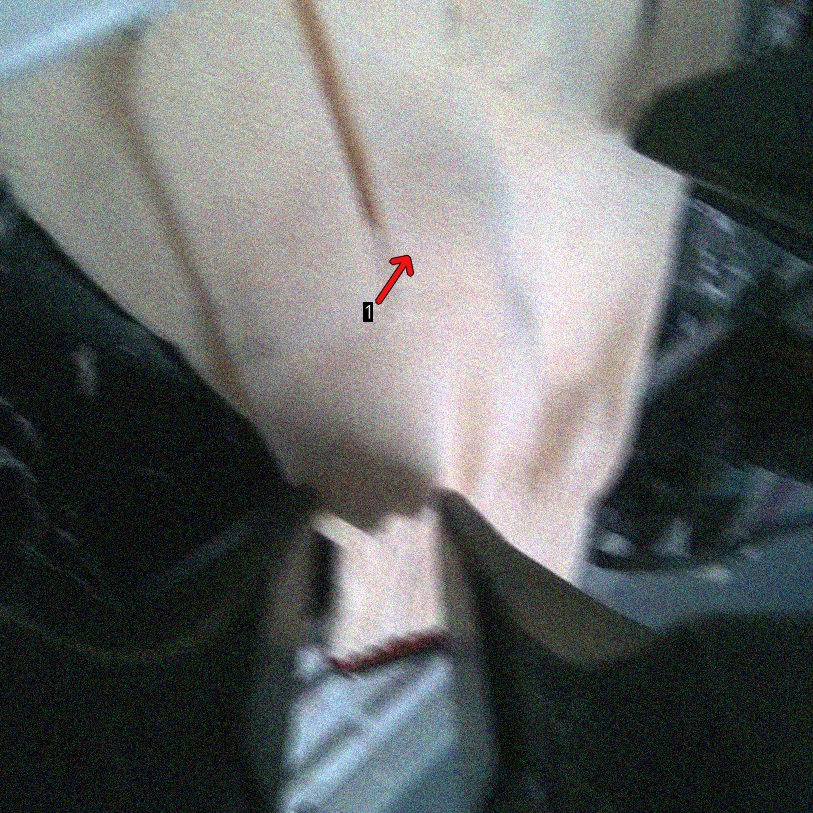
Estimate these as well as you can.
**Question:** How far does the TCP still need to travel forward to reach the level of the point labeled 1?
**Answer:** 2.3 cm

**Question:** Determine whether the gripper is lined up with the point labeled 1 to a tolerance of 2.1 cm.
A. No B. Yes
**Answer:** A

